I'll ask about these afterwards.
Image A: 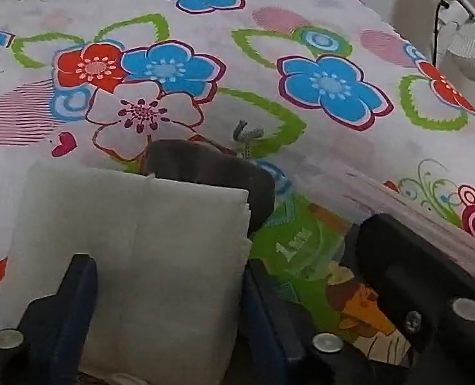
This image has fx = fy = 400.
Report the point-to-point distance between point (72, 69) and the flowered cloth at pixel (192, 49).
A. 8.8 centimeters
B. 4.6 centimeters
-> A.
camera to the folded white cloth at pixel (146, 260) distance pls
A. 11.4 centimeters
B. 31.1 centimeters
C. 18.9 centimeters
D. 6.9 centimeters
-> A.
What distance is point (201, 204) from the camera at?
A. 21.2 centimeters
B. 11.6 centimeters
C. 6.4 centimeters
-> B.
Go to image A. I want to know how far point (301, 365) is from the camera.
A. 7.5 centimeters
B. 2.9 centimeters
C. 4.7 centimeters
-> A.
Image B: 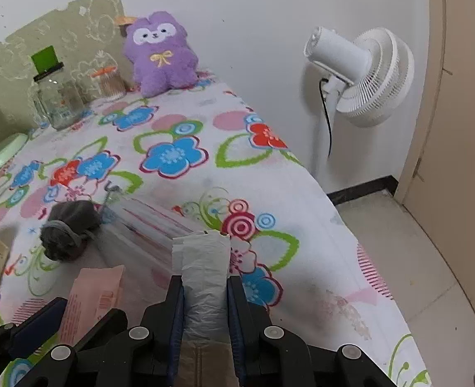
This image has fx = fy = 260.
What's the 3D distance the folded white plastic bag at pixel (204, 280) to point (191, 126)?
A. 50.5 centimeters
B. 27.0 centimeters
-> B.
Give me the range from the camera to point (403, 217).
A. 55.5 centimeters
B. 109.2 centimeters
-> B.
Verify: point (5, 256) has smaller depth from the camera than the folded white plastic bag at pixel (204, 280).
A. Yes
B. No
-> B.
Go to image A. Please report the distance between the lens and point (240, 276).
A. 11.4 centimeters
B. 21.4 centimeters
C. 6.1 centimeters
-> A.
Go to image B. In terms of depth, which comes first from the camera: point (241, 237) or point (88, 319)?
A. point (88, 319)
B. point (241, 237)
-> A.
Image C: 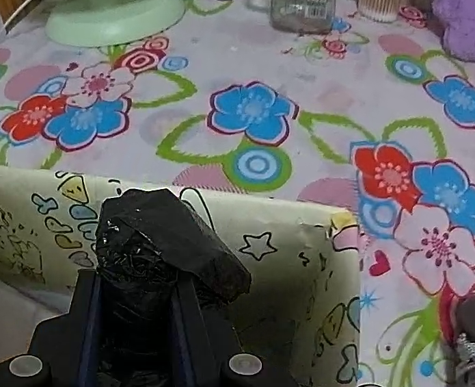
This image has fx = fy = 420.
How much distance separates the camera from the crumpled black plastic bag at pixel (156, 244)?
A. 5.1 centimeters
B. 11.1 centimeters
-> B.
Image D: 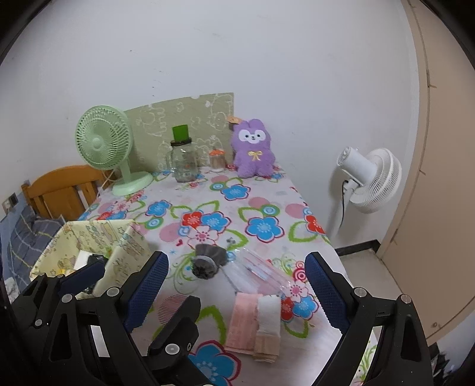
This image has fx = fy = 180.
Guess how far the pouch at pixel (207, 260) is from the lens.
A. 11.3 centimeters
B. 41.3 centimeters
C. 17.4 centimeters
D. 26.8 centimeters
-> D.
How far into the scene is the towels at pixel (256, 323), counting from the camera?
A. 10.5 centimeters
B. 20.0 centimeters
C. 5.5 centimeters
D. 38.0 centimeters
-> B.
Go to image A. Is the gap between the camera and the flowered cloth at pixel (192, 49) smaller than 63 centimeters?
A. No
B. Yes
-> B.
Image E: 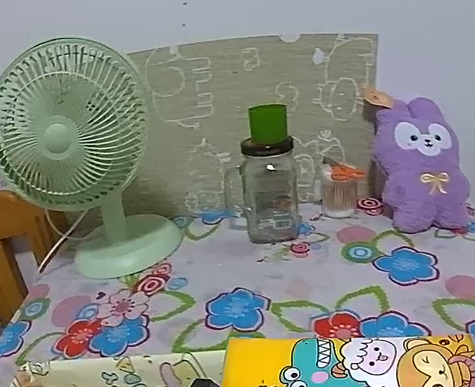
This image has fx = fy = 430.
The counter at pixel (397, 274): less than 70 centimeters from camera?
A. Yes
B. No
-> A.
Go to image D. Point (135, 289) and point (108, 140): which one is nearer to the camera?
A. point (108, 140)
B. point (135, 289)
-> B.
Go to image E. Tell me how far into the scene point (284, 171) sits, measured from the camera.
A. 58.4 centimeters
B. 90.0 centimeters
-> A.
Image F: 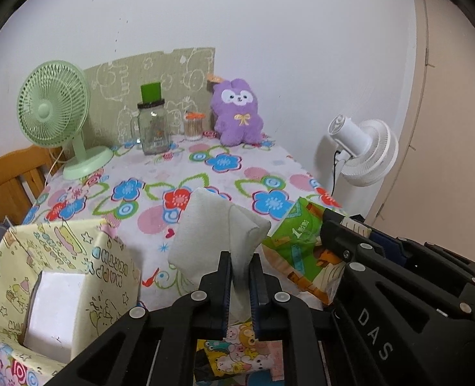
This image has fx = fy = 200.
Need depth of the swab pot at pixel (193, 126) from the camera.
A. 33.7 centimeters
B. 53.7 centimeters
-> B.
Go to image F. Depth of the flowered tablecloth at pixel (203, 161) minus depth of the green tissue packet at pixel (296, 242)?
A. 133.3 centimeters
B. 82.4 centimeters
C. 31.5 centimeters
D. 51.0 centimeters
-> C.
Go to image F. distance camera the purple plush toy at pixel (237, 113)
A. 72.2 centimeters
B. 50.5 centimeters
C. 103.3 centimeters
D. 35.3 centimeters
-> B.
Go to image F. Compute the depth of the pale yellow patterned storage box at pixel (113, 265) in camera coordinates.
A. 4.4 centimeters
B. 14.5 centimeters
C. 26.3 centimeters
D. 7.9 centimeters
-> B.
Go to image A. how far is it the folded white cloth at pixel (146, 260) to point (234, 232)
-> 2.8 centimeters
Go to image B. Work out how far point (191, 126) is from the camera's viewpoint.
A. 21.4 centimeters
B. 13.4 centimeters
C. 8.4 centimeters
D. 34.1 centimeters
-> D.
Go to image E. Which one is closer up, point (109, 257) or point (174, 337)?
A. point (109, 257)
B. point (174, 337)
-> B.
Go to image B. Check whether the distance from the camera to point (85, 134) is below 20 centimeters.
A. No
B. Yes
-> A.
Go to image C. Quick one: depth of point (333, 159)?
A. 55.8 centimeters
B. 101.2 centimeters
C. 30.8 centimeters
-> C.
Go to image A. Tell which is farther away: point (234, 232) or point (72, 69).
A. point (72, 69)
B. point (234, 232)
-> A.
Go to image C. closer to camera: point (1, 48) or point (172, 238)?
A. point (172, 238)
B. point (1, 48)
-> A.
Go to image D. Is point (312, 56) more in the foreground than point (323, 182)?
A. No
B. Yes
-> B.
